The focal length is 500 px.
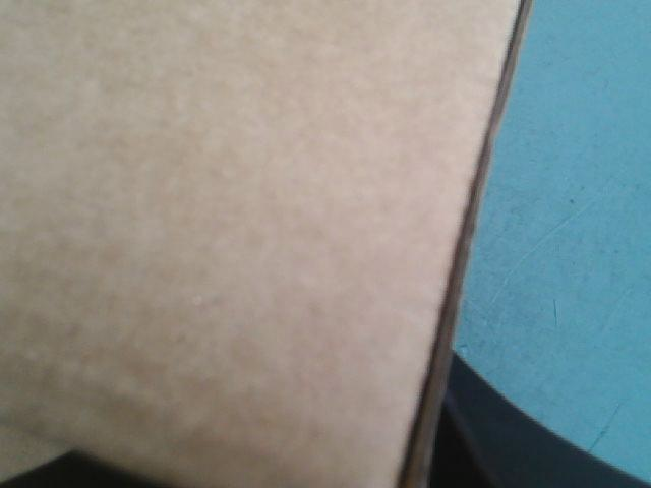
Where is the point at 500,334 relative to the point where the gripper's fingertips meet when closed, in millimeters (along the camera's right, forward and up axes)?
(82, 115, -22)

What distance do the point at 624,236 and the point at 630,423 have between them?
86mm

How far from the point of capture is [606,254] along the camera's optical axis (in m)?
0.245

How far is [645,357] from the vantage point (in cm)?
23.2

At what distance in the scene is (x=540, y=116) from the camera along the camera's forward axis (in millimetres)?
267

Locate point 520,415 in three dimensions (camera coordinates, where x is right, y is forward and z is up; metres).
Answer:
(0.030, 0.079, -0.030)

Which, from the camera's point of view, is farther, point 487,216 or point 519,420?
point 487,216

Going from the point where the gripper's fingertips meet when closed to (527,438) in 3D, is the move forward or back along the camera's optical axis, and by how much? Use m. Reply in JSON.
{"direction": "back", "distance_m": 0.049}

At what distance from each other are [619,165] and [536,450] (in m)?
0.232

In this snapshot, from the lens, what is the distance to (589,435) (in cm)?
22.4

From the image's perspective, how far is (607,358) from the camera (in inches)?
9.15

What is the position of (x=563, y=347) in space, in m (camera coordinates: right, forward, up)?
(0.110, 0.235, -0.059)

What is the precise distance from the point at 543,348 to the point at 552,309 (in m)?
0.019

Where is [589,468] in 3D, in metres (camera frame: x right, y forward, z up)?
(0.034, 0.065, -0.032)

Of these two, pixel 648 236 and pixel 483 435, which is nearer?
pixel 483 435

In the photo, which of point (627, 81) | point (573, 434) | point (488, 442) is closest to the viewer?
point (488, 442)

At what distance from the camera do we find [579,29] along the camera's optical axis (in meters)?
0.280

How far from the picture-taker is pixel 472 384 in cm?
9.1

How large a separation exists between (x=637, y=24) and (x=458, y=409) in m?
0.285

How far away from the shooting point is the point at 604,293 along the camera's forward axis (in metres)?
0.240

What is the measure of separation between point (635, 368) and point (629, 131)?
0.390 ft

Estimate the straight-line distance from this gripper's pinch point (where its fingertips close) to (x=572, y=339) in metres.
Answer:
0.162

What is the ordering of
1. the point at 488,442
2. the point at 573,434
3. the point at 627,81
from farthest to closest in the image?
the point at 627,81 → the point at 573,434 → the point at 488,442

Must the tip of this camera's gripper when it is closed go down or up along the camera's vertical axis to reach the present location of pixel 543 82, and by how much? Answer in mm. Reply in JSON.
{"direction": "up", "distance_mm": 106}

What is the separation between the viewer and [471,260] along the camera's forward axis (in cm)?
24.7

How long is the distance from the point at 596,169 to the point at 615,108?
3.7cm

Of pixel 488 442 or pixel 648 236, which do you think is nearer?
pixel 488 442
